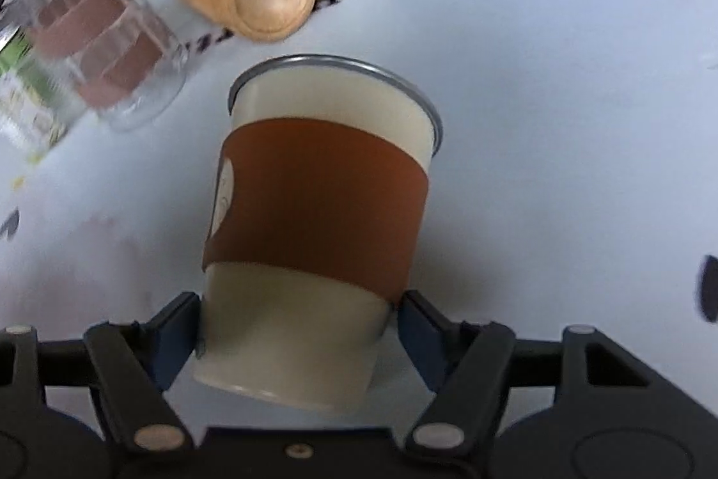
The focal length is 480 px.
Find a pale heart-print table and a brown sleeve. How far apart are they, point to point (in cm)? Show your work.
Pale heart-print table: pixel (581, 98), depth ≈ 18.8 cm
Brown sleeve: pixel (319, 213), depth ≈ 11.4 cm
Gap in the image plane ≈ 13.1 cm
Depth gap = 18.8 - 11.4 = 7.4 cm
Distance = √(gap in the image plane² + depth gap²) = √(13.1² + 7.4²) = 15.0 cm
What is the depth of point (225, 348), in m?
0.113
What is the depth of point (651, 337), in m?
0.122
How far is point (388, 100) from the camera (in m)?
0.123
